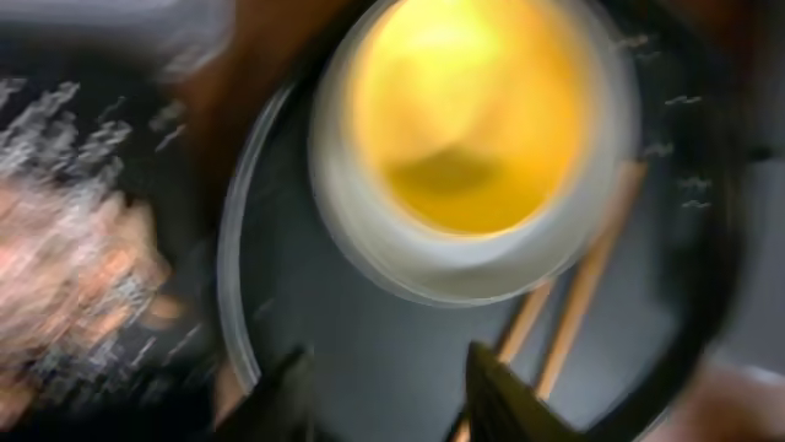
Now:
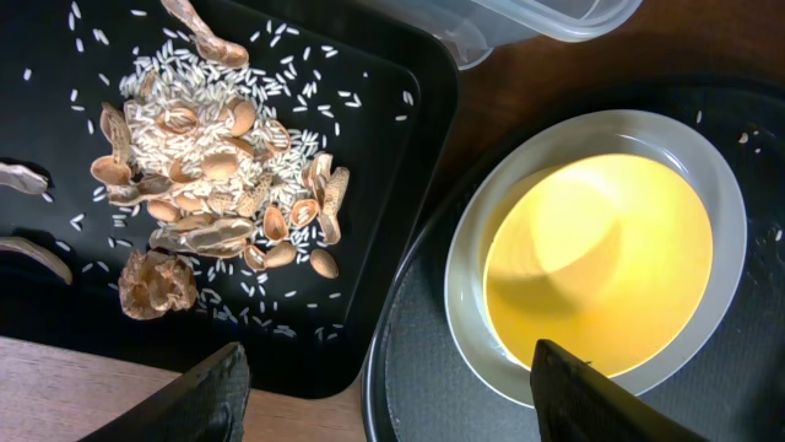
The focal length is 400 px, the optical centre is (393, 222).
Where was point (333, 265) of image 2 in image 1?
[174, 305]
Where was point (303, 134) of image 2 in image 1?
[78, 189]
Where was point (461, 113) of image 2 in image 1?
[236, 107]
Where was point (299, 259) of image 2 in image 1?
[138, 311]
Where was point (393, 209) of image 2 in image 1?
[205, 228]
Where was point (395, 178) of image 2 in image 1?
[196, 197]
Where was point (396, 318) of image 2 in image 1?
[266, 330]
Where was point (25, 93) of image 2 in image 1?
out of view
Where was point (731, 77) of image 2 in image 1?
out of view
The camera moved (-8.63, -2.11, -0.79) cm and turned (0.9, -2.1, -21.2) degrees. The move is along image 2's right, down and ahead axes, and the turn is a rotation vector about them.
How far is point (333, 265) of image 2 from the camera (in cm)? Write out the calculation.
Match in image 1: (174, 305)
Lens distortion: small
With the camera's turn undone = (174, 305) rotated by (-0.9, 2.1, 21.2) degrees = (176, 229)
Disparity in x = 176 - 333 = -157 px
Pixels from centre = 176 - 393 = -217 px
Depth = (focal length * move right - pixels from centre * move ahead) / disparity = (400 * (-8.63) - (-217) * (-0.79)) / (-157) = (-3452 - 171.43) / (-157) = -3623.43 / (-157) = 23.1 cm
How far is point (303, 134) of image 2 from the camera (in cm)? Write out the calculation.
Match in image 1: (78, 189)
Lens distortion: small
With the camera's turn undone = (78, 189) rotated by (-0.9, 2.1, 21.2) degrees = (133, 90)
Disparity in x = 133 - 303 = -170 px
Pixels from centre = 133 - 393 = -260 px
Depth = (focal length * move right - pixels from centre * move ahead) / disparity = (400 * (-8.63) - (-260) * (-0.79)) / (-170) = (-3452 - 205.4) / (-170) = -3657.4 / (-170) = 21.5 cm
